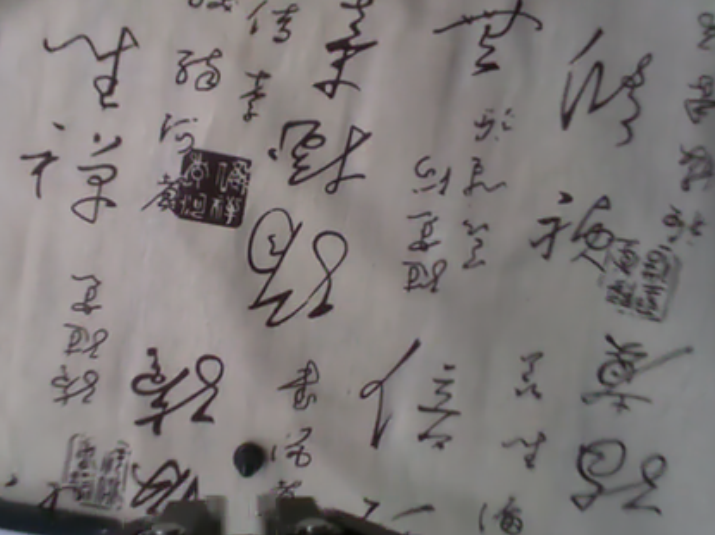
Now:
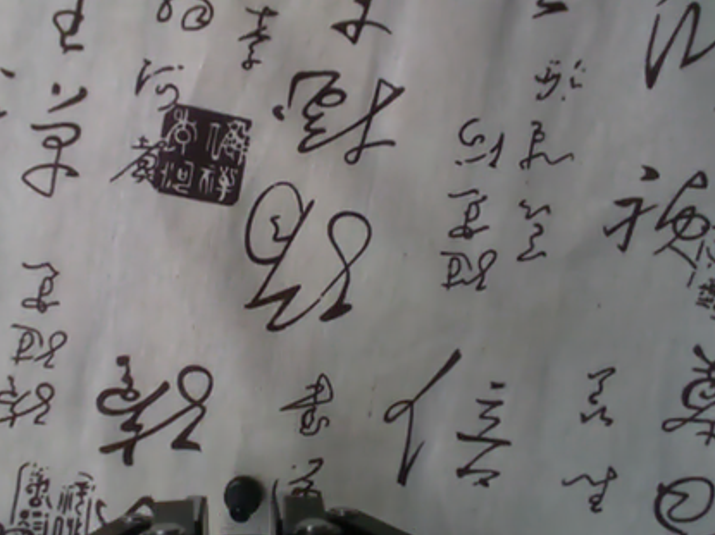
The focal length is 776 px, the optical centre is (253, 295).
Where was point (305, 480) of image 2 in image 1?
[298, 445]
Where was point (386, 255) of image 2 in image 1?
[359, 265]
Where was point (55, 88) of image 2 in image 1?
[97, 137]
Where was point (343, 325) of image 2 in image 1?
[327, 321]
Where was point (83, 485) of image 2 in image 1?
[121, 451]
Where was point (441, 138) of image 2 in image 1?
[401, 172]
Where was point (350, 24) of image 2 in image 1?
[328, 84]
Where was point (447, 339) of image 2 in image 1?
[408, 331]
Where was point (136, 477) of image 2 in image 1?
[163, 444]
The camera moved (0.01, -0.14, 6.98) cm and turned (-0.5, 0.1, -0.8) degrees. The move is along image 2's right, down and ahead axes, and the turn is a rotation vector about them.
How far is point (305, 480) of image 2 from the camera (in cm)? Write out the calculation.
Match in image 1: (298, 445)
Lens distortion: small
Without the rotation = (298, 445) rotated by (0.5, -0.1, 0.8) degrees = (295, 439)
Disparity in y = 439 - 480 = -41 px
Pixels from centre = 439 - 295 = 144 px
Depth = (focal length * move down - pixels from centre * move ahead) / disparity = (776 * (-0.14) - 144 * 6.98) / (-41) = (-108.64 - 1005.12) / (-41) = -1113.76 / (-41) = 27.2 cm
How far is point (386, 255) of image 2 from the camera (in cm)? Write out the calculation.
Match in image 1: (359, 265)
Lens distortion: small
Without the rotation = (359, 265) rotated by (0.5, -0.1, 0.8) degrees = (358, 260)
Disparity in x = 358 - 386 = -28 px
Pixels from centre = 358 - 253 = 105 px
Depth = (focal length * move right - pixels from centre * move ahead) / disparity = (776 * 0.01 - 105 * 6.98) / (-28) = (7.76 - 732.9) / (-28) = -725.14 / (-28) = 25.9 cm
